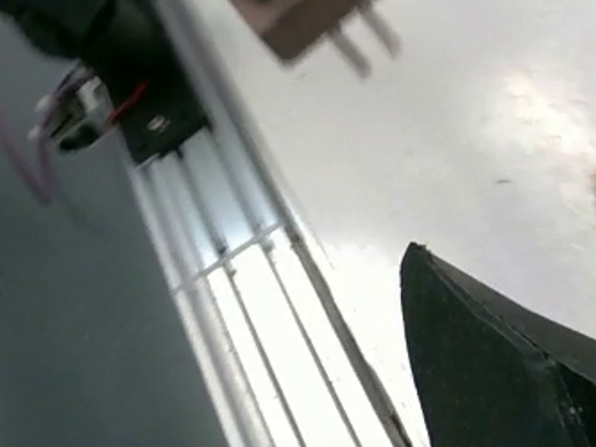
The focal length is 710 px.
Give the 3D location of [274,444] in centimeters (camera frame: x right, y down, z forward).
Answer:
(-1.4, 12.4, 40.6)

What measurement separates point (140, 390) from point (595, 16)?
13.92 inches

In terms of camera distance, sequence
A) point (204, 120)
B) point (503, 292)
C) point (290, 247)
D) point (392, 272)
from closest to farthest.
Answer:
1. point (503, 292)
2. point (392, 272)
3. point (290, 247)
4. point (204, 120)

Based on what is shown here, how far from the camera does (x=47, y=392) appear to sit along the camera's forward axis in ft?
1.61

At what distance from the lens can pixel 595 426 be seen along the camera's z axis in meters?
0.07

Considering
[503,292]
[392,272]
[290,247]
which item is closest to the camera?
[503,292]

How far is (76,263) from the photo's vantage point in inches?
20.44

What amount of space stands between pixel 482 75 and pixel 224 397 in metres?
0.25

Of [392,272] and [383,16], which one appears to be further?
[383,16]

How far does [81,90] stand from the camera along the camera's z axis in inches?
22.63

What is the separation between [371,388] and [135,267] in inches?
7.58

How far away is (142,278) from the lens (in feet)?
1.60

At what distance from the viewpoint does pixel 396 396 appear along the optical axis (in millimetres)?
387

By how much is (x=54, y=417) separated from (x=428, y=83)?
13.19 inches

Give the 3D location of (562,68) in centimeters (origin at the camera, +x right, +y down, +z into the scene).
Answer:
(14.7, -8.7, 40.6)

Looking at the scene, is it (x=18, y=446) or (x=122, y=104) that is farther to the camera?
(x=122, y=104)

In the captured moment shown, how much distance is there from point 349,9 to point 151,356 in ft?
1.09

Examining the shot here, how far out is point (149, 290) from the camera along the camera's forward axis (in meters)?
0.48

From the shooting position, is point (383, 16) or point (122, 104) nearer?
point (383, 16)

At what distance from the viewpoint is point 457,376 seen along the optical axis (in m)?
0.12

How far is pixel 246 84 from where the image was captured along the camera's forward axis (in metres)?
0.51

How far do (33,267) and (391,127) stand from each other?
29.8 centimetres

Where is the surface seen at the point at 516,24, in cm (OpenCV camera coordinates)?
(12.9, -11.9, 42.7)
